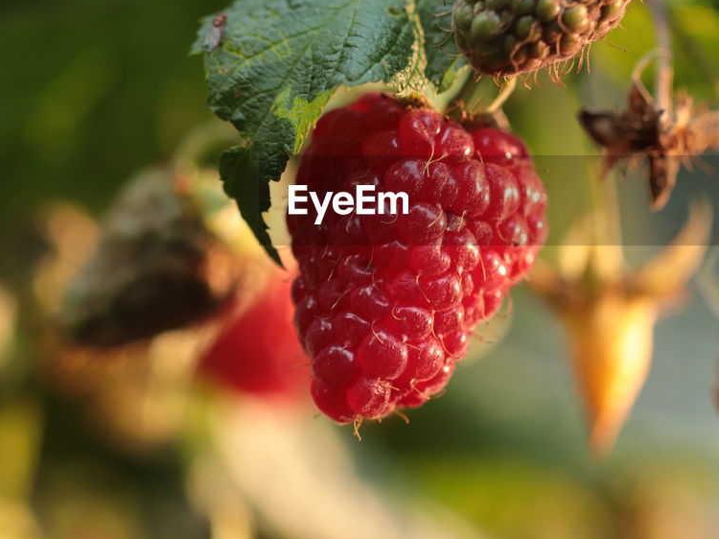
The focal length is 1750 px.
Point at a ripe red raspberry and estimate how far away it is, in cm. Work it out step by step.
Position in the image: (411, 257)
Opposite edges: (347, 421), (451, 119)
Size in the image = sqrt((451 - 347)^2 + (421 - 119)^2) = 319 px
Actual size ≈ 2.1 cm
Distance = focal length * actual size / size in the image = 1750 * 2.1 / 319 = 11.5 cm
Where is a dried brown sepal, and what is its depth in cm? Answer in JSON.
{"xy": [657, 136], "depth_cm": 12.3}
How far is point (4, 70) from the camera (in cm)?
18.7
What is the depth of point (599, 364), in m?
0.147
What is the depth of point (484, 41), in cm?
10.6
